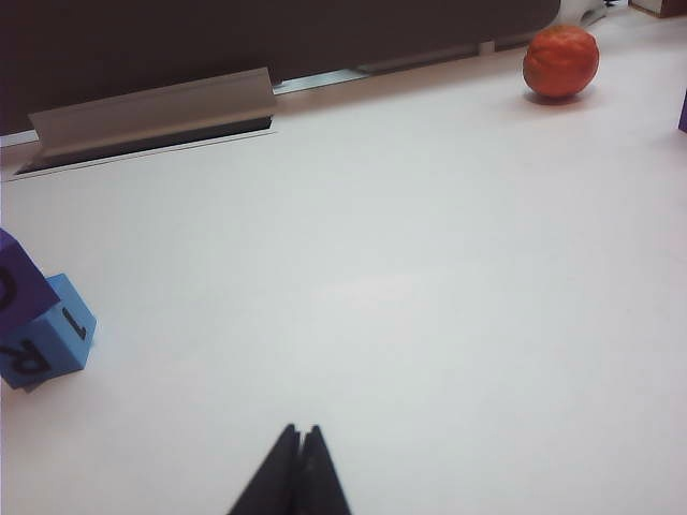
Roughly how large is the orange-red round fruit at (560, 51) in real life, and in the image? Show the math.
Real size: about 7.4 cm
Edges: (560, 25), (560, 97)
Size in the image = 97 - 25 = 72 px
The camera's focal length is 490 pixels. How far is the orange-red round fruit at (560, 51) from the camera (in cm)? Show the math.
Depth = focal length * real size / size in the image = 490 * 7.4 / 72 = 50.4 cm
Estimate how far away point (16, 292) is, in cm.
30.3
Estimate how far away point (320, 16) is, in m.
0.685
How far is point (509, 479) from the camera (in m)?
0.231
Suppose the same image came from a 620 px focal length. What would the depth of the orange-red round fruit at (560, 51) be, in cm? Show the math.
Depth = focal length * real size / size in the image = 620 * 7.4 / 72 = 63.7 cm
